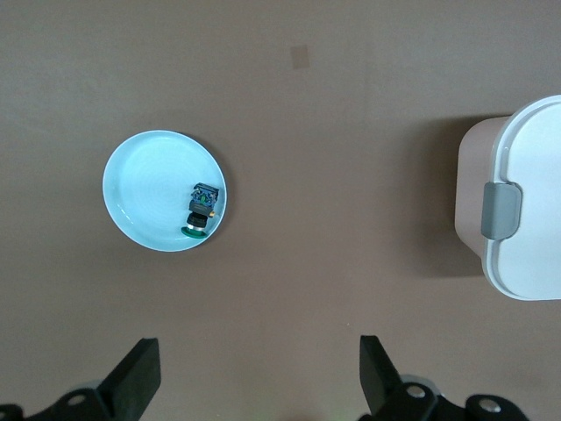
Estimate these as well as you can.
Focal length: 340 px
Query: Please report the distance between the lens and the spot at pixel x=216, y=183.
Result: About 516 millimeters.
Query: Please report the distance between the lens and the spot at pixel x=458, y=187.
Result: About 505 millimeters.
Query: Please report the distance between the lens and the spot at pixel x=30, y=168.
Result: About 512 millimeters.
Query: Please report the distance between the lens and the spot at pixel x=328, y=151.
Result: About 506 millimeters.
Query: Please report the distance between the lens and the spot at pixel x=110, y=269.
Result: About 555 millimeters.
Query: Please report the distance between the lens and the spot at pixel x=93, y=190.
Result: About 521 millimeters.
